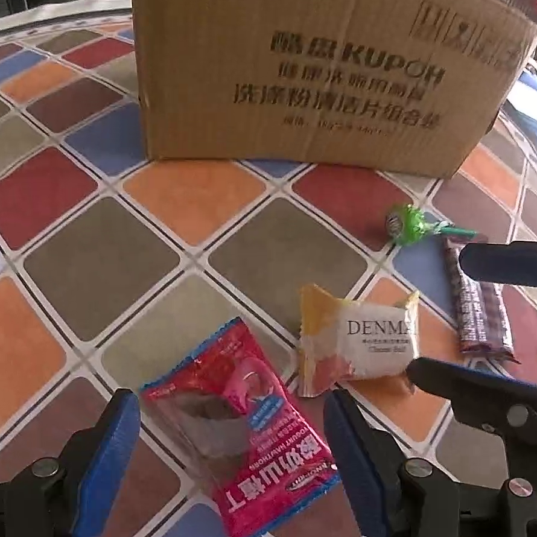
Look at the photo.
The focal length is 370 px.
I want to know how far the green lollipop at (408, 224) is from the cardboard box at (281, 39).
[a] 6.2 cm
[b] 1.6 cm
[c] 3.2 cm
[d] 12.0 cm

d

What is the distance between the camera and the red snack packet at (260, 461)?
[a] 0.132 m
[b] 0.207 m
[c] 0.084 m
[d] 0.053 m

a

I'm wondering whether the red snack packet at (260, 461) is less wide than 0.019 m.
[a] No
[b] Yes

a

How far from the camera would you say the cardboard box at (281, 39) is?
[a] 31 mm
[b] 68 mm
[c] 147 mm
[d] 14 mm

c

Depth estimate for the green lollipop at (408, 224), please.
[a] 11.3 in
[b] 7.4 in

b

